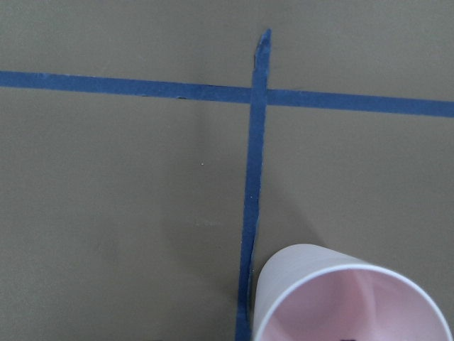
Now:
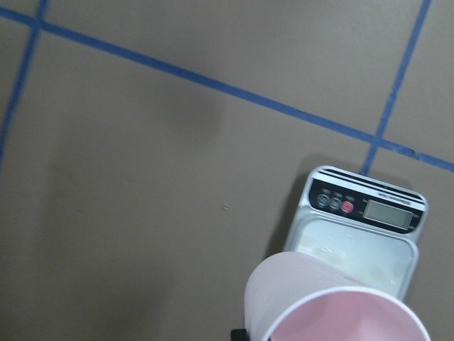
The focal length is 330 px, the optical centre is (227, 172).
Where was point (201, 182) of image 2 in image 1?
out of view
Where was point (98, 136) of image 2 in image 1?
[404, 259]
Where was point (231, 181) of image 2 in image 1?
out of view
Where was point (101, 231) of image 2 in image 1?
out of view
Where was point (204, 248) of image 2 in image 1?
out of view
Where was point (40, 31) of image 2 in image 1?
[274, 110]
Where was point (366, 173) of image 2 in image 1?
out of view
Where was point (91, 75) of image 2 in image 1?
[371, 160]
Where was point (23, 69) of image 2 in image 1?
[258, 180]
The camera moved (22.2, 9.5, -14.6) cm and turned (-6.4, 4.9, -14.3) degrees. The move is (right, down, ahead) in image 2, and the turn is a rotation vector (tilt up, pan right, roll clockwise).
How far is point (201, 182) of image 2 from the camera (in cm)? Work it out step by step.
In image 1: out of view, so can't triangulate
Depth by eye ≈ 38.2 cm
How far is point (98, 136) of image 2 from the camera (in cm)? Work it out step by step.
In image 1: (404, 259)
Lens distortion: small
With the camera's turn undone = (404, 259) rotated by (6.4, -4.9, 14.3) degrees = (345, 253)
Shift in x = 345 - 98 = 247 px
Pixels from centre = 345 - 227 = 118 px
Depth = (focal length * move right - pixels from centre * move ahead) / shift = (330 * 22.2 - 118 * (-14.6)) / 247 = (7326 - (-1722.8)) / 247 = 9048.8 / 247 = 36.6 cm
